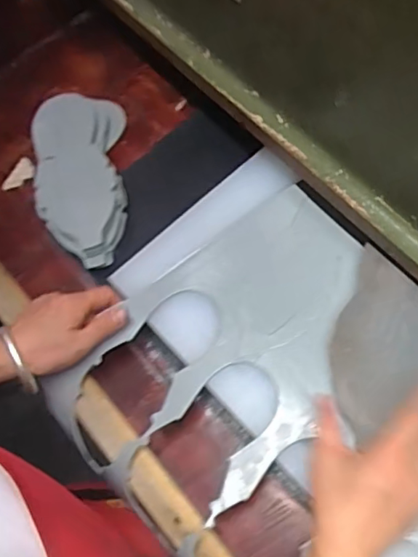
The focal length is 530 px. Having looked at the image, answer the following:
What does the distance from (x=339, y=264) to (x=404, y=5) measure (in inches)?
9.30

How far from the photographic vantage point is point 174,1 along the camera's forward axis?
58.2cm

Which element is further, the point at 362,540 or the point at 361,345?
the point at 361,345

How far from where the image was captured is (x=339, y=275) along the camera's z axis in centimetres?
50.0

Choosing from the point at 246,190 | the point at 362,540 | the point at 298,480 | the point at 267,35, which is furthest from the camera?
the point at 246,190

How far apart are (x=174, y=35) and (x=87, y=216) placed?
207 millimetres

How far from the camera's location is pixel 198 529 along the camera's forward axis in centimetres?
43.4

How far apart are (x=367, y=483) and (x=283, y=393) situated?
13.6cm

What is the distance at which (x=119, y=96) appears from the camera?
0.693 meters

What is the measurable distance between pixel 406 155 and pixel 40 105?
44.2 cm

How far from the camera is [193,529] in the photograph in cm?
43.4

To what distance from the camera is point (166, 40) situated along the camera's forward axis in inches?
23.43

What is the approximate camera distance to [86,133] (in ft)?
2.080

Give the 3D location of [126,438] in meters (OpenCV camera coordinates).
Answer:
(-0.074, 0.146, 0.479)

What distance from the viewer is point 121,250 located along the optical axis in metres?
0.595

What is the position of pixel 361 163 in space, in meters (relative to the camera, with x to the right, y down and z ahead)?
(0.132, -0.098, 0.462)

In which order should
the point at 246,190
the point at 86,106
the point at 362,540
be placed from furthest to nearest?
the point at 86,106, the point at 246,190, the point at 362,540

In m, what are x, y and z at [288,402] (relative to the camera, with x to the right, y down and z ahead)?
(0.071, 0.111, 0.461)

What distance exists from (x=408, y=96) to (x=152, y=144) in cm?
36.1

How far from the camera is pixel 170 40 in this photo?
0.591 m

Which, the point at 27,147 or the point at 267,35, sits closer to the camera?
the point at 267,35

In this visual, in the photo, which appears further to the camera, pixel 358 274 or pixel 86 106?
pixel 86 106

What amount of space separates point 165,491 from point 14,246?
0.327 m
